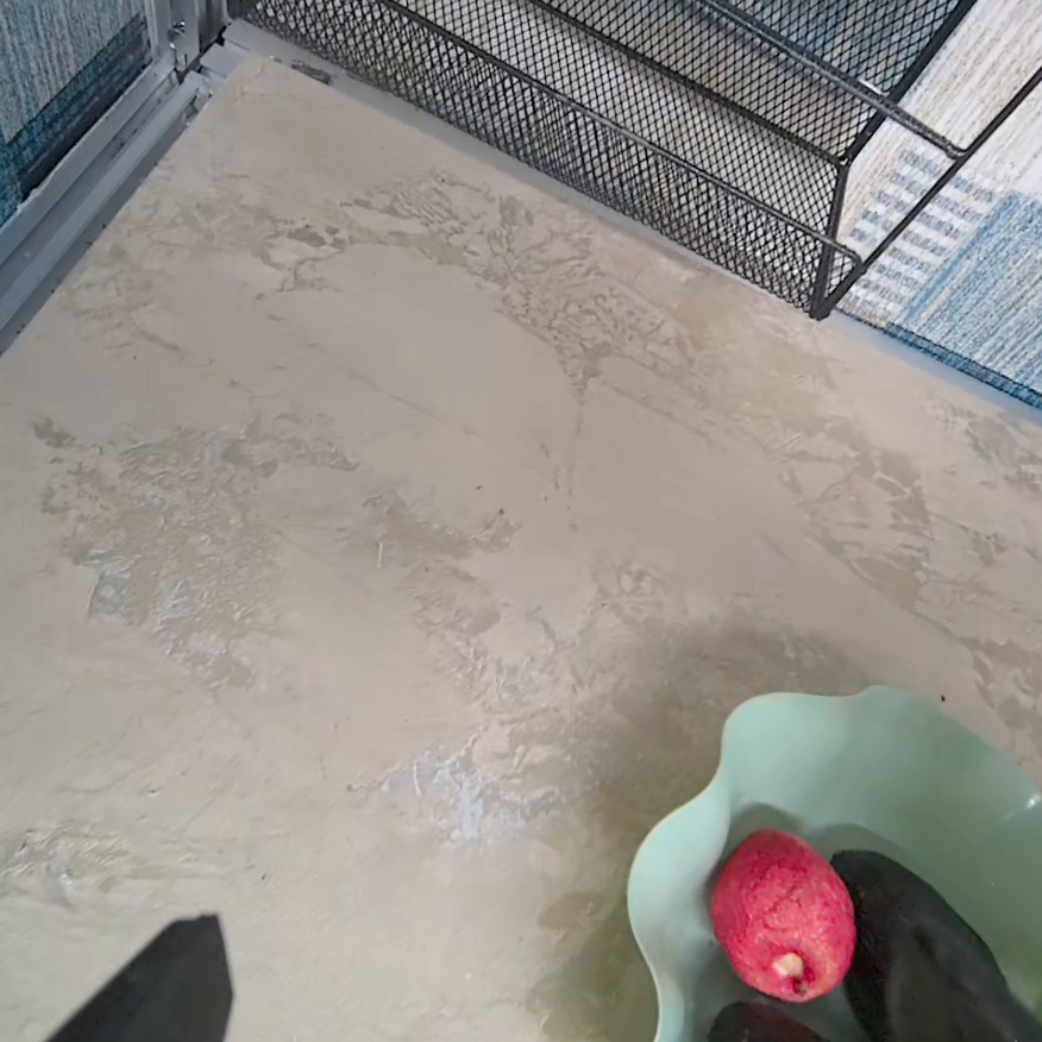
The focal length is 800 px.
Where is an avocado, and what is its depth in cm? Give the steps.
Pixel: (896, 904)
Endpoints: (843, 984), (937, 895)
Span in pixels = √((937 − 843)² + (984 − 895)²) = 129 px
Real span ≈ 5.0 cm
Distance = focal length × real span / span in pixels = 800 × 5.0 / 129 = 31.0 cm
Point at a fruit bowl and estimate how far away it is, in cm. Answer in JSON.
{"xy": [864, 770], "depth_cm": 34.9}
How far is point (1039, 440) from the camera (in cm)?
55.3
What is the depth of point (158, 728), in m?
0.31
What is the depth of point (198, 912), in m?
0.29
